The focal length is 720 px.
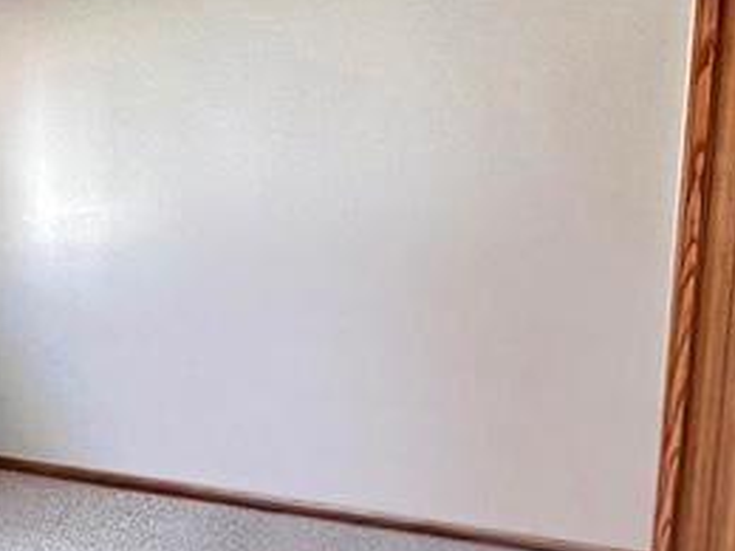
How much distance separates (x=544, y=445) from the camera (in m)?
2.95

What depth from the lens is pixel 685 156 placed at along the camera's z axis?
279 cm

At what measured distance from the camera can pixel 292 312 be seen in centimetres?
307

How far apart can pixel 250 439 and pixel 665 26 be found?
2.11 m

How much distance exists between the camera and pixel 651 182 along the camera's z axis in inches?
113

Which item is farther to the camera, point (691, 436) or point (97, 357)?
point (97, 357)

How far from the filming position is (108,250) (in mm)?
3192

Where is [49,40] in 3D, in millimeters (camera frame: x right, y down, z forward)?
(-1495, -1109, 3199)

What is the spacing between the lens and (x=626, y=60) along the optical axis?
2853 mm

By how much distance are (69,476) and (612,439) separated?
2349 millimetres

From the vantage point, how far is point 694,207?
2.76 meters

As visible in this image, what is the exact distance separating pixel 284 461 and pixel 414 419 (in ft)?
1.92

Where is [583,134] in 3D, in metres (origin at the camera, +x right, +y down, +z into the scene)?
(0.68, -0.47, 2.88)

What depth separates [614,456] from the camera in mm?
2929

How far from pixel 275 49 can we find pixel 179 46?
0.43 meters

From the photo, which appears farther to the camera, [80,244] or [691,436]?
[80,244]

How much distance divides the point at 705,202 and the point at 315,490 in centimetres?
172

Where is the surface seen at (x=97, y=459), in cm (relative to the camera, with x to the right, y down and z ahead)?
(-132, 90, 326)

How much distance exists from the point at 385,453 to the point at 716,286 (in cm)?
125

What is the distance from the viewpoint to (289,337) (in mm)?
3079
